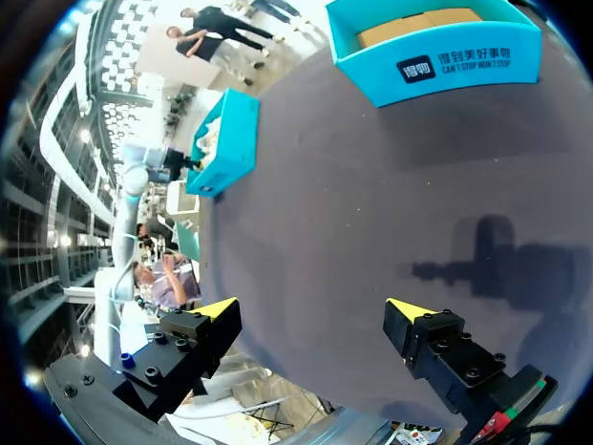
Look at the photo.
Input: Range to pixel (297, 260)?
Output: Roughly 0.450m.
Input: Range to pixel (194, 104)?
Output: Roughly 5.034m.
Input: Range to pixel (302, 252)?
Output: Roughly 0.440m.
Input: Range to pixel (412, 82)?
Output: Roughly 0.232m.
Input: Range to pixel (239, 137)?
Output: Roughly 0.578m.
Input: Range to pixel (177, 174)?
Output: Roughly 0.664m.
